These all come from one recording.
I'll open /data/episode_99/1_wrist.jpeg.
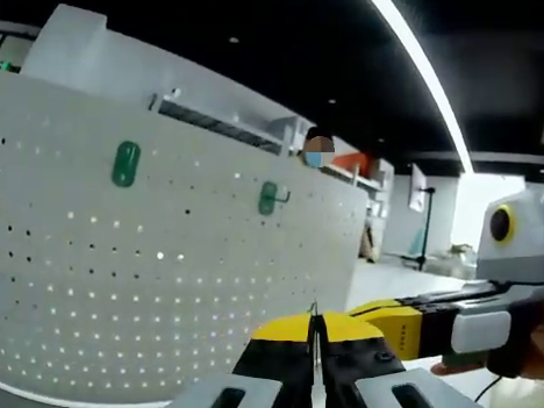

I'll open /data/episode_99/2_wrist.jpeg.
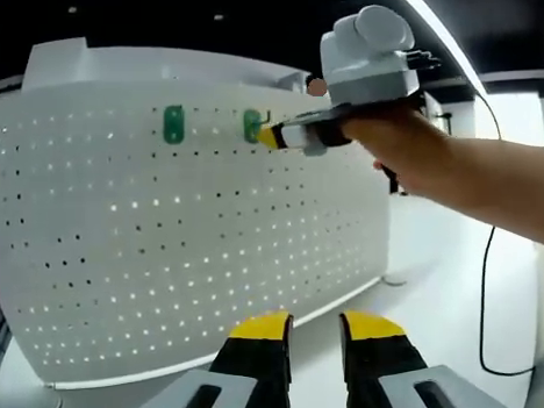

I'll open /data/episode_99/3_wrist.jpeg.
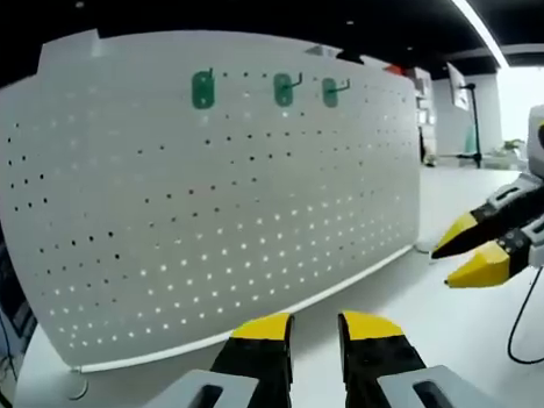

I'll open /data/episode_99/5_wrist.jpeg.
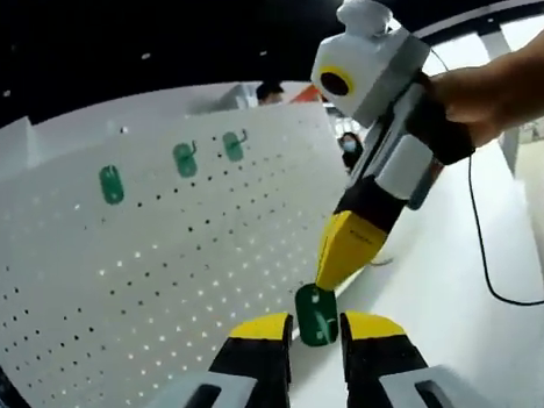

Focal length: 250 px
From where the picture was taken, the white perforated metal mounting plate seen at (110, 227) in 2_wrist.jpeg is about 23cm away.
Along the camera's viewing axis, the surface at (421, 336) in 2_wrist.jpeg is 29cm out.
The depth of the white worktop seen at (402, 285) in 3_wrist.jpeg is 36cm.
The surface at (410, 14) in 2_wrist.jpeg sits 191cm from the camera.
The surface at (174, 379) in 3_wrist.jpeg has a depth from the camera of 23cm.
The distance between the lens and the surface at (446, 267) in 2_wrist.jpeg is 48cm.
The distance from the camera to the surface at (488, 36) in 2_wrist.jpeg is 182cm.
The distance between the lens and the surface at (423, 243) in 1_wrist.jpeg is 184cm.
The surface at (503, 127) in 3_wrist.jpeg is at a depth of 310cm.
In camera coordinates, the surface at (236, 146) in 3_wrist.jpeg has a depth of 28cm.
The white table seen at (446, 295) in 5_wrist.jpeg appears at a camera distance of 28cm.
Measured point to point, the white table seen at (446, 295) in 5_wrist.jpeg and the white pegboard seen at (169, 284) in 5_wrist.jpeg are 39cm apart.
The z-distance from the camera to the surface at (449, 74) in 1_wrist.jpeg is 202cm.
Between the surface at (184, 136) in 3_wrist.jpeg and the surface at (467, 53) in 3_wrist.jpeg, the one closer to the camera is the surface at (184, 136) in 3_wrist.jpeg.
